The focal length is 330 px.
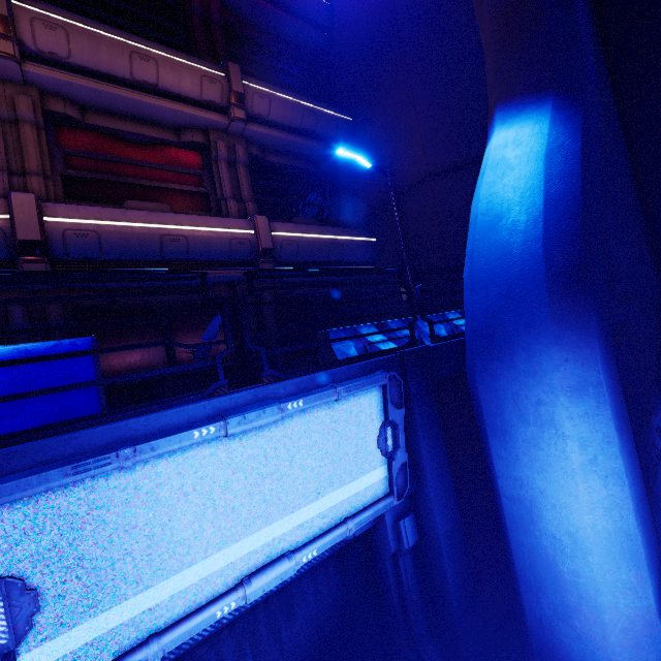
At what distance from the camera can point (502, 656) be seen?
4848 mm

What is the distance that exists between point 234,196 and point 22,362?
8.92 meters

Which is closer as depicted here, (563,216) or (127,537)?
(127,537)

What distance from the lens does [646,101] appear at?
753 cm

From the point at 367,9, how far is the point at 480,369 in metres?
13.6

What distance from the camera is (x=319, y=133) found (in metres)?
11.9

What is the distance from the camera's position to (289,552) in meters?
3.10

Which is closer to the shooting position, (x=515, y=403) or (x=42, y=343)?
(x=42, y=343)

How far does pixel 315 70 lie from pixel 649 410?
50.2ft

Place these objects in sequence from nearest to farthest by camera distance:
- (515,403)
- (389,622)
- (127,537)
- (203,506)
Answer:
(127,537)
(203,506)
(515,403)
(389,622)

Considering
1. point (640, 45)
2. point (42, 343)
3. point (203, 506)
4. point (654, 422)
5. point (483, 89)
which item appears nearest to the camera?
point (203, 506)

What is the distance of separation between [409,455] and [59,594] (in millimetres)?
3799

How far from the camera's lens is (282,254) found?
9.98 m

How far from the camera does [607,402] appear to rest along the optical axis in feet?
11.3

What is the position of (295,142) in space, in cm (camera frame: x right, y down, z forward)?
(-118, -644, 1130)

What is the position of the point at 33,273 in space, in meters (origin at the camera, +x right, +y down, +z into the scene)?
(-2.31, -0.45, 2.57)

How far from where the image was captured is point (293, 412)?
3.05 meters

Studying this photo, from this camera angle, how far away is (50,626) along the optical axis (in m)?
2.08

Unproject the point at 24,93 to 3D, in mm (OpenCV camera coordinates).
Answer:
(-6851, -5303, 7395)

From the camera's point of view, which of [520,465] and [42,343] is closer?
[42,343]

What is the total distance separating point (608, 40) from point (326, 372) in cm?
1079

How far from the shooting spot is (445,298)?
10336 mm

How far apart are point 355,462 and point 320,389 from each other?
97 centimetres
